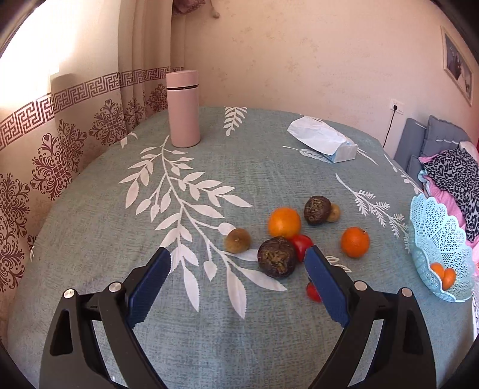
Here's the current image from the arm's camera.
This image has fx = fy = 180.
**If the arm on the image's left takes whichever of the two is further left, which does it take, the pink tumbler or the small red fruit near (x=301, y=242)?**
The pink tumbler

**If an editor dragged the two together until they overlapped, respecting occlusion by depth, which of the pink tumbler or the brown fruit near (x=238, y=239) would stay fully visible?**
The brown fruit

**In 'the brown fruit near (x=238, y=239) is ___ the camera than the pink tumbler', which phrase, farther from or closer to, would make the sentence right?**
Closer to

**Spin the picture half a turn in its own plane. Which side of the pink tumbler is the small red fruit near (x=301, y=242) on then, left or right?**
Left

